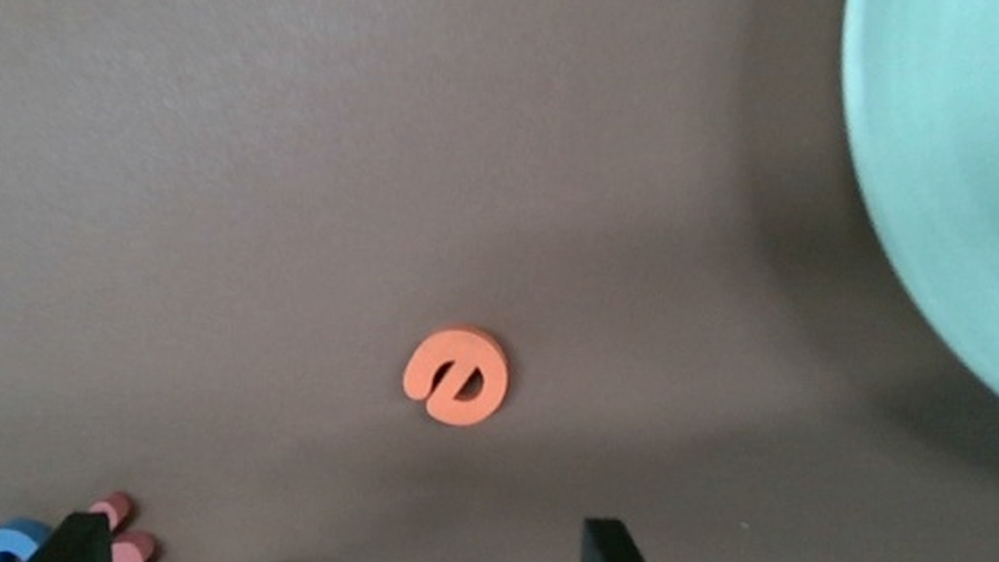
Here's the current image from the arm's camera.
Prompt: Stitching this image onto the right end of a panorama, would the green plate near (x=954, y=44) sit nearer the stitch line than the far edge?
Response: no

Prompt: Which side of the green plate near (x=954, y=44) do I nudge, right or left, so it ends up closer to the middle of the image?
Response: right

